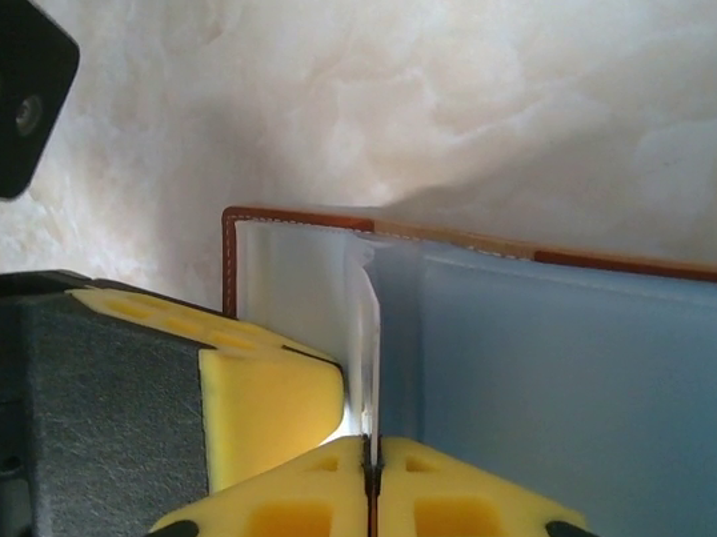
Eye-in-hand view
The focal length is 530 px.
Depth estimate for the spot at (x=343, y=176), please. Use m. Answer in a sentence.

The spot at (x=343, y=176) lies at roughly 0.127 m from the camera.

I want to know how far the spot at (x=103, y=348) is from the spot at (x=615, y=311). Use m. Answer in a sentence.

A string stretched from the spot at (x=103, y=348) to the spot at (x=615, y=311) would measure 0.091 m.

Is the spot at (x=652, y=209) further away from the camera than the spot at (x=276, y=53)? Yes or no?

no

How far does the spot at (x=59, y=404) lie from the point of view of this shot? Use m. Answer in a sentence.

Relative to the camera, the spot at (x=59, y=404) sits at a depth of 0.098 m.

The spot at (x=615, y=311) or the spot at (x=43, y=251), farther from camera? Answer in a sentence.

Of the spot at (x=615, y=311) and the spot at (x=43, y=251), the one farther from the camera is the spot at (x=43, y=251).

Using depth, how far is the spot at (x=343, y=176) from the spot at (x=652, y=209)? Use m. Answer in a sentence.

As the crow flies, the spot at (x=343, y=176) to the spot at (x=652, y=209) is 0.069 m.

